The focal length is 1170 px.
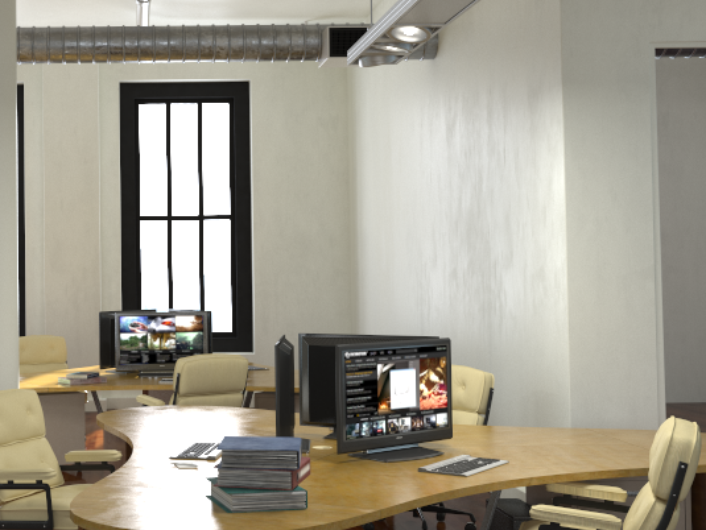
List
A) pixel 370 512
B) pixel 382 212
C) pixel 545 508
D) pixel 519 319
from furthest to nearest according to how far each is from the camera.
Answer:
pixel 382 212 → pixel 519 319 → pixel 545 508 → pixel 370 512

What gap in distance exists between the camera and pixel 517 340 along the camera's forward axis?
8.44m

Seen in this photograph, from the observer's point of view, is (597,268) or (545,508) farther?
(597,268)

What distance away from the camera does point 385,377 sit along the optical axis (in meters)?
5.77

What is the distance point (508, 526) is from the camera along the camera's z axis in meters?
6.15

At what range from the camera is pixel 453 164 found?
32.5 ft

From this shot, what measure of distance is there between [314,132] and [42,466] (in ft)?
28.5

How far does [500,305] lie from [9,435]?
4.07m

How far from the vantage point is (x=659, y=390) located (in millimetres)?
7658

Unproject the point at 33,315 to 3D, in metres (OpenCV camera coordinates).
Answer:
(-3.78, 0.62, 13.59)

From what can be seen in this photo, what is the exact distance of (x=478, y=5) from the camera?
917 centimetres

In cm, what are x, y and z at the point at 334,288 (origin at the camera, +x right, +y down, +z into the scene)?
(-24, 28, 1429)

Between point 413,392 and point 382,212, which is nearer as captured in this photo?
point 413,392

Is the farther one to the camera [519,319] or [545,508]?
[519,319]

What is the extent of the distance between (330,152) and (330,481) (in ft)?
31.1

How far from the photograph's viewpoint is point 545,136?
7842mm

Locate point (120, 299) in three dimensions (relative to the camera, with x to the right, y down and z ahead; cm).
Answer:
(-276, 43, 1380)

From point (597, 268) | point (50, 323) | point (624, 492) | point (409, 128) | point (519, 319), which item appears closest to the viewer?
point (624, 492)

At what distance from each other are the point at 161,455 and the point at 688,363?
34.7 ft

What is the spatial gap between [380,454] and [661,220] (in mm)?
10067

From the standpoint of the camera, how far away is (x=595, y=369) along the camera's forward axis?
7571 millimetres

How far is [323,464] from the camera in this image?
18.1ft

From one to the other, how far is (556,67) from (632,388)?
6.65ft
